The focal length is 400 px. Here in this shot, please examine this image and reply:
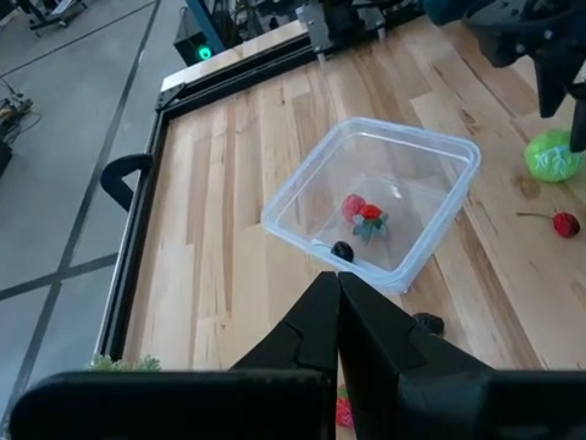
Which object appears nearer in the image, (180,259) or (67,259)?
(180,259)

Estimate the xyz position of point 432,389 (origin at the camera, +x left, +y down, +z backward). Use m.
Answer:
(-0.017, 0.021, -0.047)

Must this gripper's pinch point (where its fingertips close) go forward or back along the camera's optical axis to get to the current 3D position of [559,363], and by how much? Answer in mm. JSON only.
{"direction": "forward", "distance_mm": 174}

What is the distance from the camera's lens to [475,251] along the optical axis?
1.186 ft

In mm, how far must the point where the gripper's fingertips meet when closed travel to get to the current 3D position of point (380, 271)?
278

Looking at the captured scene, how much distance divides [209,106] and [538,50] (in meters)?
0.547

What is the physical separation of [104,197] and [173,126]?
73.87 inches

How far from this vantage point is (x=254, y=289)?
42.4cm

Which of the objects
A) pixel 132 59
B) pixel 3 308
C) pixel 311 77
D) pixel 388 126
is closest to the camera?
pixel 388 126

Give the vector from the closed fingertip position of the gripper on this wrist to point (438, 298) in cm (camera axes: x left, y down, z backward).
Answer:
(-11.7, 5.0, -23.9)

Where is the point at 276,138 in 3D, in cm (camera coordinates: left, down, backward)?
(2.4, -12.0, -58.7)

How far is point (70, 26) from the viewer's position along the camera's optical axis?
16.283 feet

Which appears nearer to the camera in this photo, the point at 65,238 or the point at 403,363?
the point at 403,363

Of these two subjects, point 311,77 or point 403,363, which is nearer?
point 403,363

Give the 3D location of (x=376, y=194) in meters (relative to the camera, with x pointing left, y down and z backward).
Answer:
(-0.096, -0.029, -0.450)

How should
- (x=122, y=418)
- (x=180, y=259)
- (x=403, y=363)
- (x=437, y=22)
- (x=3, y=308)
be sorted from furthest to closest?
(x=3, y=308), (x=437, y=22), (x=180, y=259), (x=403, y=363), (x=122, y=418)

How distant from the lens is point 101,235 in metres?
2.157

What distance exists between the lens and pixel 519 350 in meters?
0.298

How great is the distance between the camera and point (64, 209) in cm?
246.3

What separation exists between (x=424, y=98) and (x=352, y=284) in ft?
1.599

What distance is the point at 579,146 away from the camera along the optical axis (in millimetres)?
323

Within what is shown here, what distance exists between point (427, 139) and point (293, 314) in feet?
1.132

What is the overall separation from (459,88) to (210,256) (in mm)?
382

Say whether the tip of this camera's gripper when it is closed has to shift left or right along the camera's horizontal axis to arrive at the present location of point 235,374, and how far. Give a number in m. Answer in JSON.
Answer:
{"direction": "left", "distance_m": 0.019}

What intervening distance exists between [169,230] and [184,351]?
19.4 cm

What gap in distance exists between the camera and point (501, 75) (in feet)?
1.614

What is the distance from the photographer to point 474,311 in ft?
1.080
